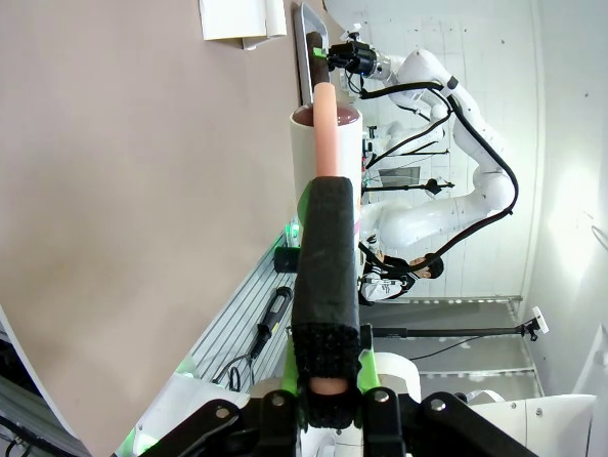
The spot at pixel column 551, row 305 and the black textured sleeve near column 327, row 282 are 3.86 m apart.
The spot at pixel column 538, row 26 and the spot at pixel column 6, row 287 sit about 4.18 m from each other.
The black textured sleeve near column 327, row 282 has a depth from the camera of 0.11 m.
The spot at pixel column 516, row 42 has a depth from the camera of 2.97 m.
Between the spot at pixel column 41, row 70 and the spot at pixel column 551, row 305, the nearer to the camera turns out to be the spot at pixel column 41, row 70.
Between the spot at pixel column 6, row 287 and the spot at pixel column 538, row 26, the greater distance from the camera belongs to the spot at pixel column 538, row 26.
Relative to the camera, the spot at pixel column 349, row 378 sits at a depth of 0.11 m.
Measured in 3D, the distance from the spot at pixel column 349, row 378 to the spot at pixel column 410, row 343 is 3.93 m.
